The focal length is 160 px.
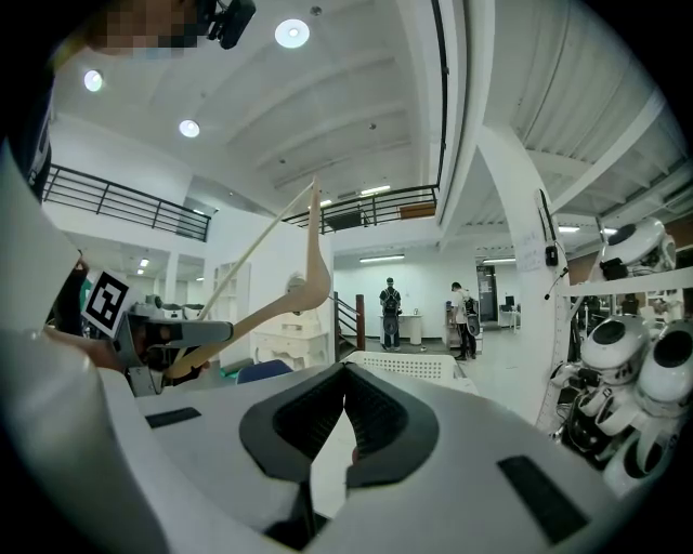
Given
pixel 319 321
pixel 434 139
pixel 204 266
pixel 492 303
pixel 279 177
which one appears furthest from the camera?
pixel 279 177

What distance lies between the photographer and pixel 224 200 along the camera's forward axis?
207.71 inches

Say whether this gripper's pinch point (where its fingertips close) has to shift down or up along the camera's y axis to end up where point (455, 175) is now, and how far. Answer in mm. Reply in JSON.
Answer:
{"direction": "up", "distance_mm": 1332}

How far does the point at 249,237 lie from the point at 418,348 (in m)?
4.415

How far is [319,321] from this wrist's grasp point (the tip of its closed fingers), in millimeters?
2162

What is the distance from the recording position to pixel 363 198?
3815 mm

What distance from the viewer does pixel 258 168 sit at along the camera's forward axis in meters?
5.011

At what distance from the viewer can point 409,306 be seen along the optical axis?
4.337 metres

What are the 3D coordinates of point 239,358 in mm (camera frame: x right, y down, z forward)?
(-1832, 1346, 2320)

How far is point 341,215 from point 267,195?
13.512ft

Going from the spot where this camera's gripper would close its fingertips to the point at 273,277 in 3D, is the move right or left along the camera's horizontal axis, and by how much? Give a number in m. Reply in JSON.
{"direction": "left", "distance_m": 1.199}

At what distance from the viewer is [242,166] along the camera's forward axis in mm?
4681

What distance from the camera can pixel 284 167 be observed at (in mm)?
5149

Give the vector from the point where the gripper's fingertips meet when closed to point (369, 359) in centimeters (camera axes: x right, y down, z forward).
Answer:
(9.0, 24.8, 46.6)

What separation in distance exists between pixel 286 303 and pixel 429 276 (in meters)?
4.661

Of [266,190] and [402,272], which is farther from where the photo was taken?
[266,190]

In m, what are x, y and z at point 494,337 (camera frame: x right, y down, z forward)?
(4.650, 1.820, 3.969)

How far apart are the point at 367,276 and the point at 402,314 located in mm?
1479

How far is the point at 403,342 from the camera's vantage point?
4.177 meters

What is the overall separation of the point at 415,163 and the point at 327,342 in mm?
6519

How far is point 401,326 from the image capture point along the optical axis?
4.298m

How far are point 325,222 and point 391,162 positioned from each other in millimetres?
3640

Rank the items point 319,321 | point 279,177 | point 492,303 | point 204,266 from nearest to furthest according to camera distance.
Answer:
1. point 319,321
2. point 204,266
3. point 492,303
4. point 279,177

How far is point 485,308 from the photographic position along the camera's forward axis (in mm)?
4861

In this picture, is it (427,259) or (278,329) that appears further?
(427,259)

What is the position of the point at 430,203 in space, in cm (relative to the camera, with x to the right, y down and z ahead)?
(193.0, -176.9, 335.9)
